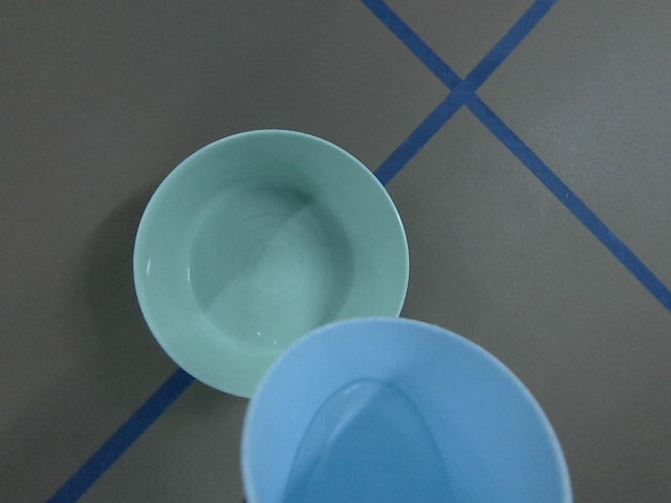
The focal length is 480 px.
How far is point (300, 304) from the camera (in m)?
0.253
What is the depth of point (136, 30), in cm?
25.6
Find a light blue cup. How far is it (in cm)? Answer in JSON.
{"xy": [379, 409], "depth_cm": 17.3}
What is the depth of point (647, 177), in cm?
30.0
